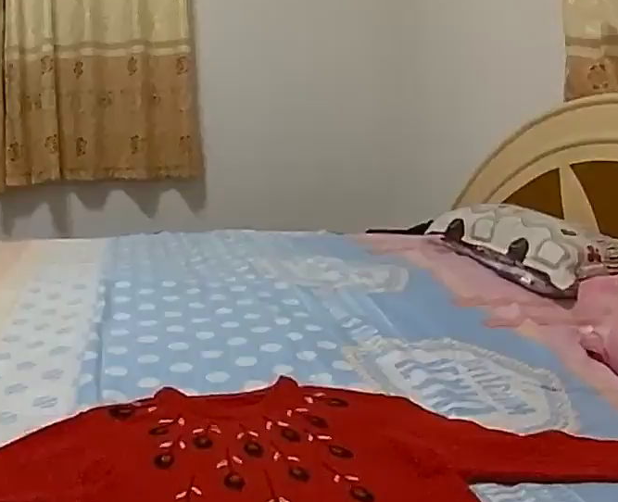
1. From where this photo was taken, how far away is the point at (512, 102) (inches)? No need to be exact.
approximately 74 in
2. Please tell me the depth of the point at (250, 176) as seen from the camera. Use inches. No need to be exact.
approximately 98 in
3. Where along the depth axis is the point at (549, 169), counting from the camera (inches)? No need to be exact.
approximately 66 in
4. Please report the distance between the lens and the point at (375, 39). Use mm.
approximately 2512 mm
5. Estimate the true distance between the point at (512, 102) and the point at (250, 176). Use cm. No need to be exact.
approximately 117 cm
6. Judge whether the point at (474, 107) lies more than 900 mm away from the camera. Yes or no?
yes
